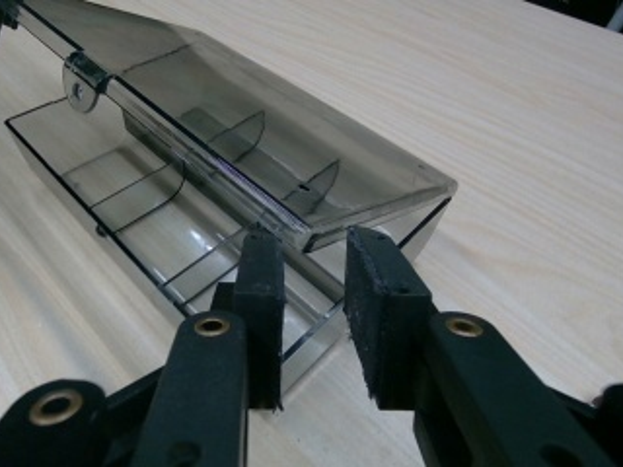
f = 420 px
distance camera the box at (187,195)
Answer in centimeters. 23.4 centimeters.
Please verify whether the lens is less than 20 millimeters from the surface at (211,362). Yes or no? No.
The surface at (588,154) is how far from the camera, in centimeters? 30.1 centimeters.
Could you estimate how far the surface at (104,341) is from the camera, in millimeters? 178 millimeters.
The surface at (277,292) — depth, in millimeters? 70 millimeters.
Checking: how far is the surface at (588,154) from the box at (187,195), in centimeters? 26.8 centimeters.
